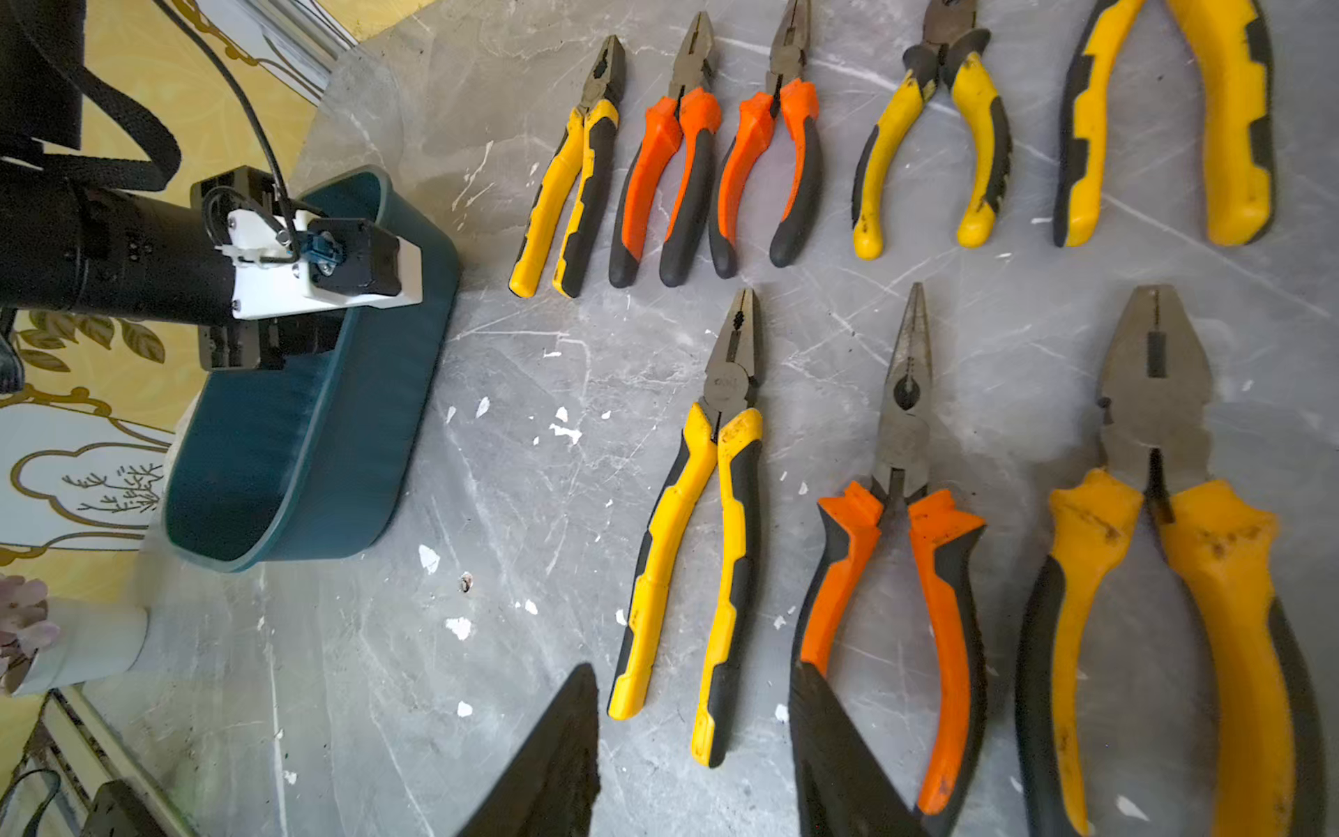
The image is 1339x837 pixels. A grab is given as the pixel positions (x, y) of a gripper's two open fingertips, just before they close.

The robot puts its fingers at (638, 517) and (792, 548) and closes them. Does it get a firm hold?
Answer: Yes

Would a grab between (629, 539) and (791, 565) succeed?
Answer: Yes

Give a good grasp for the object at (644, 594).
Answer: [[650, 486], [792, 514]]

